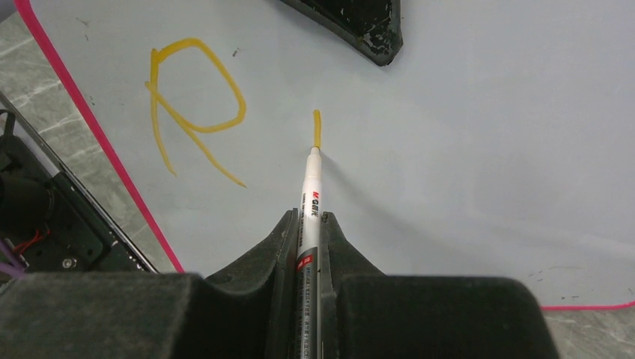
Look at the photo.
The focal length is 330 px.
1. Range to the short yellow stroke at (317, 127), in mm? Roughly is fine. Just the number.
174
2. What distance is the board at (487, 149) from the camera at, in mm? Roughly is fine. Just the number.
184
3. I want to know how far the slim white pen at (311, 194) is from the camera. Report lengths in mm. Roughly is fine. Just the number.
150
4. How far does the camera sit from the point at (378, 79), in mm? Roughly is fine. Just the number.
156
5. Depth of the point at (392, 134) from the viewer, in mm? Roughly is fine. Just the number.
177
6. i need the depth for the point at (286, 61)
Report lengths in mm. Roughly is fine. Just the number.
149
